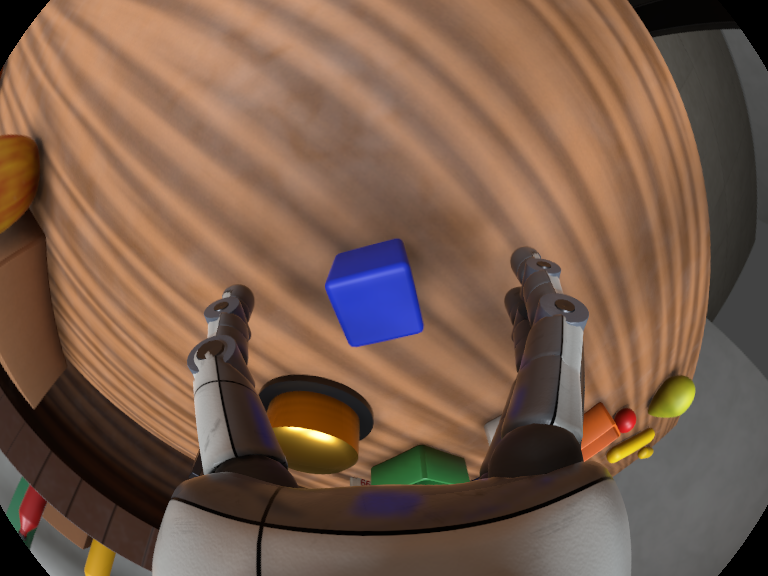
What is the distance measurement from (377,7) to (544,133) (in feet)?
0.433

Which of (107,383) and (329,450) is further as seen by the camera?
(107,383)

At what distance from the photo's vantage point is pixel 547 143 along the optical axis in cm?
13.5

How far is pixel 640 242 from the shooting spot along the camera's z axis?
167mm

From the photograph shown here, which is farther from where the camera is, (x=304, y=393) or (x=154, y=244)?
(x=304, y=393)

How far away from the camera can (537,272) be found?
93mm

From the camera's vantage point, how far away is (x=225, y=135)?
0.128m

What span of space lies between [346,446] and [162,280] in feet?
0.702

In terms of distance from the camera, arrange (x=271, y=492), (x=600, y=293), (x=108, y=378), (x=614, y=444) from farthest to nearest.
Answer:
(x=614, y=444), (x=108, y=378), (x=600, y=293), (x=271, y=492)

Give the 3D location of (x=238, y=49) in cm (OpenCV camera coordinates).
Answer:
(-9.1, -14.9, 10.0)

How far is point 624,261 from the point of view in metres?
0.176

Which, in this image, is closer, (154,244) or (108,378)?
(154,244)

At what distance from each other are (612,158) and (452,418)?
0.962 feet

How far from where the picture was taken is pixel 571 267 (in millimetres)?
178

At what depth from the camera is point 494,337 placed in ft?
0.681

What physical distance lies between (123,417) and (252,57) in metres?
0.852

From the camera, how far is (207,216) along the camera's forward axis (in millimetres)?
152

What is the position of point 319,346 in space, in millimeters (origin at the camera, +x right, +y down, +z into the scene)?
(-52, 47, 206)

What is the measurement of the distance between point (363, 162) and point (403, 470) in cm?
32.3

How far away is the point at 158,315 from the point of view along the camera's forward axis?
7.49 inches

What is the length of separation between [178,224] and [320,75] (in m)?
0.143

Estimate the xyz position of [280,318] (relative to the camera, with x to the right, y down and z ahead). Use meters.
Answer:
(-0.079, 0.023, 0.193)

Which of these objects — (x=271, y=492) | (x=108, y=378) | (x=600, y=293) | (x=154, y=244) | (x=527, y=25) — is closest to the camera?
(x=271, y=492)
